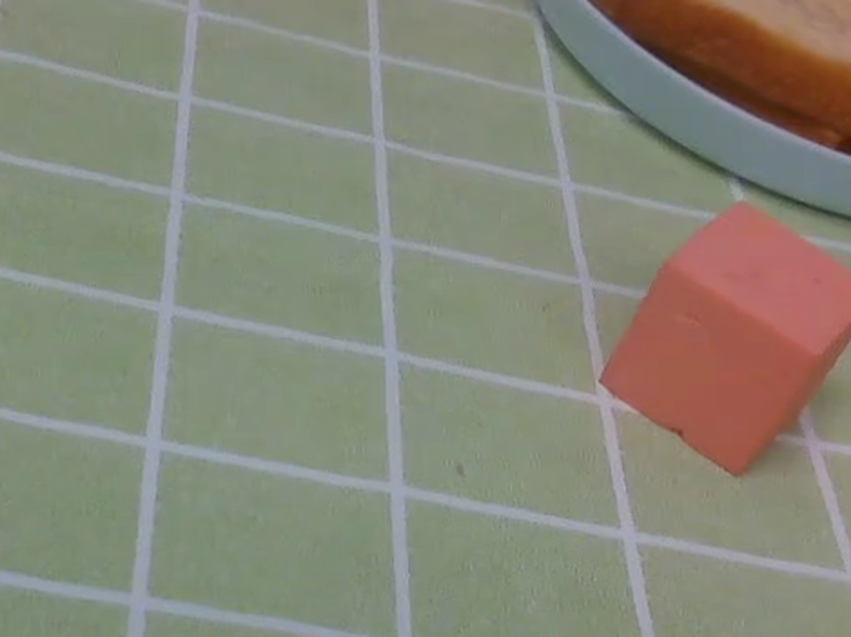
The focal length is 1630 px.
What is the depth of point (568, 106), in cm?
41.8
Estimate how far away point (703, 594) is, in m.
0.300
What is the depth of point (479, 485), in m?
0.307
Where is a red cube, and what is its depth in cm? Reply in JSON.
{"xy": [739, 336], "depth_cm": 31.5}
